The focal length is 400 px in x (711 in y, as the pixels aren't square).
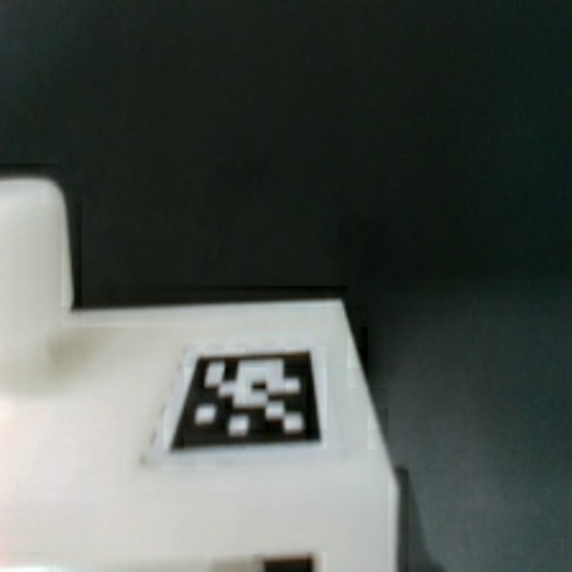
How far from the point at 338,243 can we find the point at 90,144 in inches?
2.15

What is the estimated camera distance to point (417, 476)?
9.8 centimetres

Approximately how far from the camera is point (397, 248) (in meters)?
0.090

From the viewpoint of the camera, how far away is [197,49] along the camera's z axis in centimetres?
8.4

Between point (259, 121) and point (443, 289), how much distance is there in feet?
0.152

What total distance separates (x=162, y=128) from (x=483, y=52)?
0.224 feet

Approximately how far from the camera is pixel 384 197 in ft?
0.291

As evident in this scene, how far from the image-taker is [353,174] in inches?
3.46

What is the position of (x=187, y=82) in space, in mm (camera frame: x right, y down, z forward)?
(-21, -23, 85)

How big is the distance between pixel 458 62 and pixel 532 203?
2.5 cm

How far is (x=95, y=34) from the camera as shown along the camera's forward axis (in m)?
0.083

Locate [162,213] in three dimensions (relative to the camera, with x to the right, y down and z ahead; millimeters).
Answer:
(-28, -8, 89)

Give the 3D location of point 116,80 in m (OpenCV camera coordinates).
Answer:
(-0.036, -0.024, 0.085)

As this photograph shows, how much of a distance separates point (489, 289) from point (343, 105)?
1.61 inches

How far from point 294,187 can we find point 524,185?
5.0 centimetres

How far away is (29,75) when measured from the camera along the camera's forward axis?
84mm

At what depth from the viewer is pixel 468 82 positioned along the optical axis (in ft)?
0.281

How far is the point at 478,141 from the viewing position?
0.087 m
